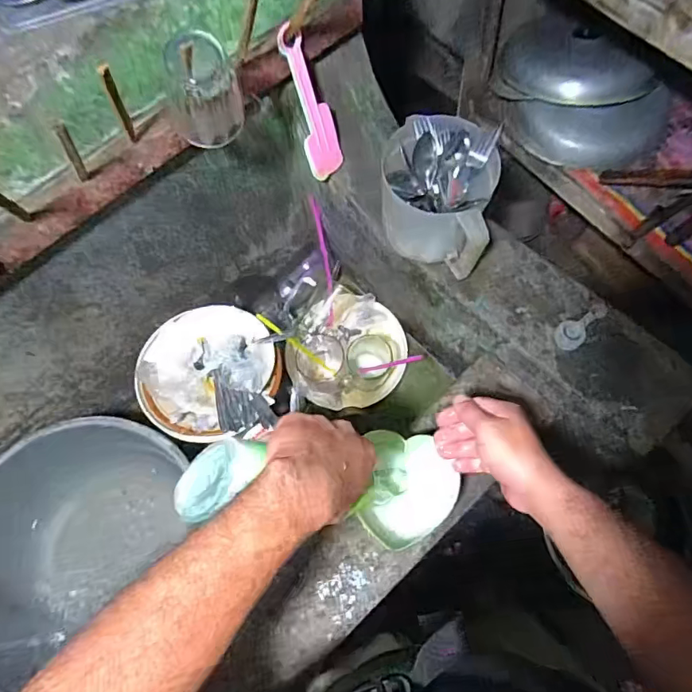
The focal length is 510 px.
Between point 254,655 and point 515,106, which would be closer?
point 254,655

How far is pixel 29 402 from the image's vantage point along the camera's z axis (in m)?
0.758

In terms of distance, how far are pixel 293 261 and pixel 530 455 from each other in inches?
25.47

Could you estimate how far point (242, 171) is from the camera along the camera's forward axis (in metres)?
0.736

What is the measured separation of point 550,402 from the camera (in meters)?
0.700

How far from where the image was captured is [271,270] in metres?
0.977

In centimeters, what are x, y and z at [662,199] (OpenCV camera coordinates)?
(66.8, -31.0, 106.7)

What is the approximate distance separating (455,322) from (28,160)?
1.851 feet

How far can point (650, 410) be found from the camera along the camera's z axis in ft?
2.153

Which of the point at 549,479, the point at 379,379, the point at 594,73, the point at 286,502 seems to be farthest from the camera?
the point at 594,73

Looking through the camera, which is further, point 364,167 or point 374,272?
point 374,272

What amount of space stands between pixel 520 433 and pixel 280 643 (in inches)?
16.17

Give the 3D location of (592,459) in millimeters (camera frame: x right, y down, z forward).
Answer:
(344, 158, 698)

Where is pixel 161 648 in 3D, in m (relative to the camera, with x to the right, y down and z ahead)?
(-0.101, 0.166, 0.276)

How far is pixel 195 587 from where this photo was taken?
0.298 meters

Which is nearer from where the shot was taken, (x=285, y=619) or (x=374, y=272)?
(x=285, y=619)

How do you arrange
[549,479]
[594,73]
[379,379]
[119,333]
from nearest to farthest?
[549,479] → [119,333] → [379,379] → [594,73]

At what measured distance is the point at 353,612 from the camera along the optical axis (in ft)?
2.080

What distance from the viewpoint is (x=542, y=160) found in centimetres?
113.3

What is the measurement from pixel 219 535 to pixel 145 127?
440 mm

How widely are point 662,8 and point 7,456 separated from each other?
1.189 m

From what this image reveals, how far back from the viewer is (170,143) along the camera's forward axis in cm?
56.8

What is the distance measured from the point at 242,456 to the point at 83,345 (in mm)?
480
